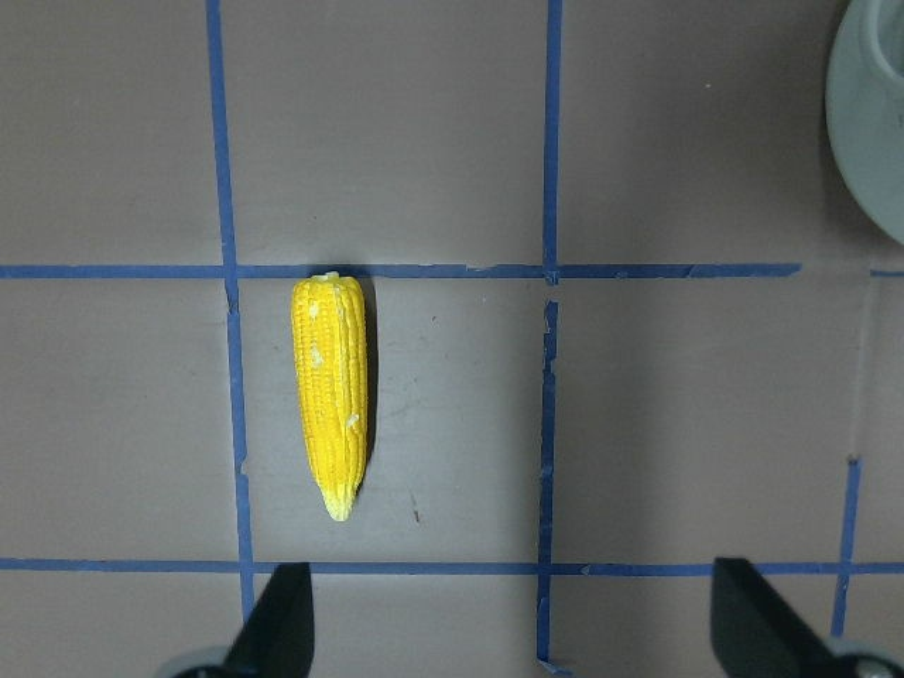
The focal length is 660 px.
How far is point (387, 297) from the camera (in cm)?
42.6
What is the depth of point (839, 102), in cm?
38.4
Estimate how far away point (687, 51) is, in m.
0.39
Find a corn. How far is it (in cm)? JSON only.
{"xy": [328, 302], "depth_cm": 38.9}
